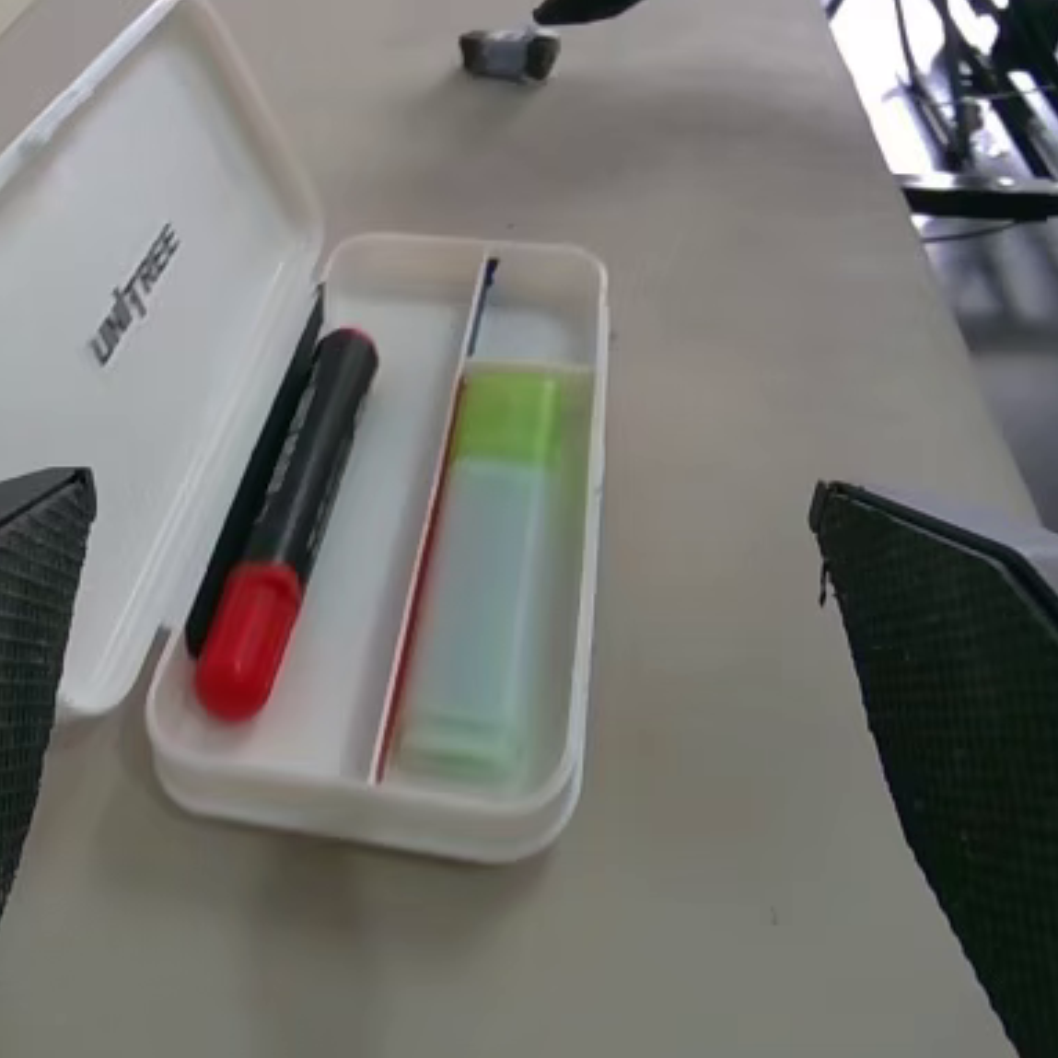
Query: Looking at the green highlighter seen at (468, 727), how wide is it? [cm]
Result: Close to 2.9 centimetres.
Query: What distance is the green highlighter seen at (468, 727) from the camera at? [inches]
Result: I'd estimate 9.0 inches.
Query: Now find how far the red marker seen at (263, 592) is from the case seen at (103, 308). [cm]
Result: It comes to 7.3 centimetres.
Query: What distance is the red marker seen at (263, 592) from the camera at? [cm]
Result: About 24.3 centimetres from the camera.
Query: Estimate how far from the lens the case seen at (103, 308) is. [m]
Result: That's 0.245 metres.
